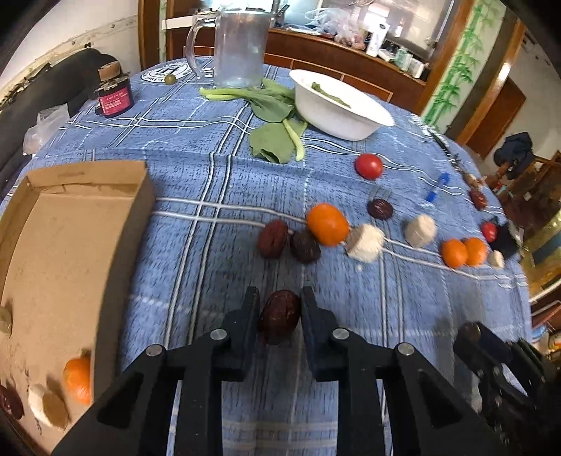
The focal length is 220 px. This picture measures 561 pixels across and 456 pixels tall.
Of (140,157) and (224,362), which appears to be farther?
(140,157)

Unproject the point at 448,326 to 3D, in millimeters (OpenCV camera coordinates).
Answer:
(162, 87, 146)

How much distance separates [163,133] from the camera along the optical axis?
210 millimetres

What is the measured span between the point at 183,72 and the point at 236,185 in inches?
14.21

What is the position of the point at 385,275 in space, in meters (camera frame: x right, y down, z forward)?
(0.089, 0.033, 0.164)

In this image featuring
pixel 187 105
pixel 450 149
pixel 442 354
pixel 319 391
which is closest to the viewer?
pixel 319 391

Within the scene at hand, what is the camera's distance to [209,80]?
305 millimetres

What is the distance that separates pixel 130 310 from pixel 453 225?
1.170 feet

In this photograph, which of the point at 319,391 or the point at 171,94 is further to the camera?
the point at 171,94

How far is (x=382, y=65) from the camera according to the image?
0.532 m

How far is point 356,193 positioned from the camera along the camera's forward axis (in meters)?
0.202

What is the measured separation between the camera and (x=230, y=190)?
0.181 m

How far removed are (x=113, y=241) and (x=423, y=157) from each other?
43.8 centimetres

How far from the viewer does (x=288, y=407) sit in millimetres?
103

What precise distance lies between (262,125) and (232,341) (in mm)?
245

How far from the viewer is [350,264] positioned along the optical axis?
6.42 inches

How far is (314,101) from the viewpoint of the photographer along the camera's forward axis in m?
0.209

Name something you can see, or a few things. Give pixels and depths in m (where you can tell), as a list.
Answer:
- small red jar [115, 96]
- white bowl [337, 105]: 0.191 m
- clear jug [238, 49]
- dark red date [279, 317]: 0.105 m
- cardboard box [70, 267]
